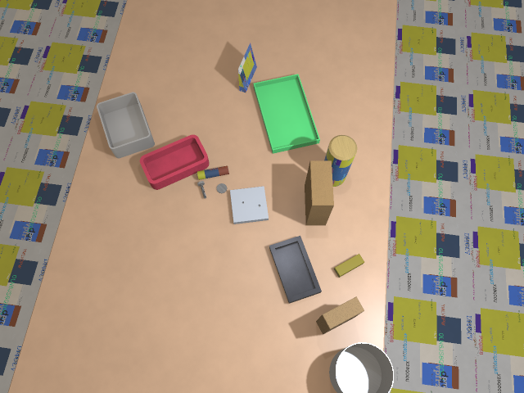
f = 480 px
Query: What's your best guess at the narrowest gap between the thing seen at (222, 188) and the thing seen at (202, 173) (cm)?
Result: 1.6 cm.
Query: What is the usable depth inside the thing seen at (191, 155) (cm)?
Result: 2.5 cm.
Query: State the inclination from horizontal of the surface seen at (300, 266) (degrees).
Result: 0 degrees.
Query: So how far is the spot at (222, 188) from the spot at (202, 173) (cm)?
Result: 5.1 cm.
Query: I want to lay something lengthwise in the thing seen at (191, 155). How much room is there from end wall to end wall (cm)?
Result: 11.7 cm.
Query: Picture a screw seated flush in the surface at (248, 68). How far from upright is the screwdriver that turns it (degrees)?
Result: 79 degrees.
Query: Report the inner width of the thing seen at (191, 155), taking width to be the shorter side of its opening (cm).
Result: 5.6 cm.
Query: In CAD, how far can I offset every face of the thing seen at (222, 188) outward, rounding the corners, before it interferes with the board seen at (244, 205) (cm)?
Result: 0.9 cm.
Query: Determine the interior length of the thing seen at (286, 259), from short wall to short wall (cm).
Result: 9.8 cm.
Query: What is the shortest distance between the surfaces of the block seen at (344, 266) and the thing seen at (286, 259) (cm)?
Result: 4.1 cm.
